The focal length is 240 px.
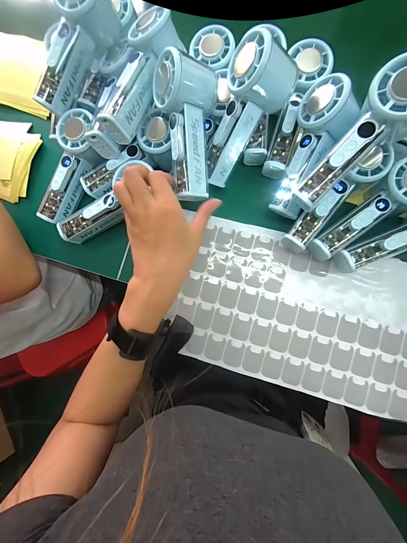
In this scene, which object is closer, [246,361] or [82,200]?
[246,361]

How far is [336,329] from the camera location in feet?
1.020

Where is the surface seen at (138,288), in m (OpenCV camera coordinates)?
(-0.070, 0.018, 0.256)

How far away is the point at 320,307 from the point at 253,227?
0.458 feet

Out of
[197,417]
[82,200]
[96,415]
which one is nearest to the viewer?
[197,417]

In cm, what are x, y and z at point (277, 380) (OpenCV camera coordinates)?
(9.8, 14.4, 31.6)

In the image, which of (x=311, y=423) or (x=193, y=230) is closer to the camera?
(x=193, y=230)

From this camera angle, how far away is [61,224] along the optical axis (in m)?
0.327

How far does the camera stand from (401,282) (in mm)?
306

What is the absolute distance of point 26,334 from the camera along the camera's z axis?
437 mm

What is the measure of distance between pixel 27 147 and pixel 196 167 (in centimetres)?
28.3

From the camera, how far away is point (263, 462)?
0.202 metres

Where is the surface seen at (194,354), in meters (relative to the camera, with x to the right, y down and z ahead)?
(-0.012, 0.114, 0.329)

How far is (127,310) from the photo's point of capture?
264mm

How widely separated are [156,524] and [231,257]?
26.6cm

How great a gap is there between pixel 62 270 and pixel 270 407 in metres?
0.458

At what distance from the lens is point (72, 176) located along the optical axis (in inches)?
12.99

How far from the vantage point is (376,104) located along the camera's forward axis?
0.223 metres

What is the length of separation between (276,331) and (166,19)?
15.41 inches

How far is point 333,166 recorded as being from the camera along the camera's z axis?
0.801 ft

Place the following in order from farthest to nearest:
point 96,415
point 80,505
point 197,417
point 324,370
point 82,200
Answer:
point 82,200
point 324,370
point 96,415
point 197,417
point 80,505

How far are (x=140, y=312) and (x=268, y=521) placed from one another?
19.4cm
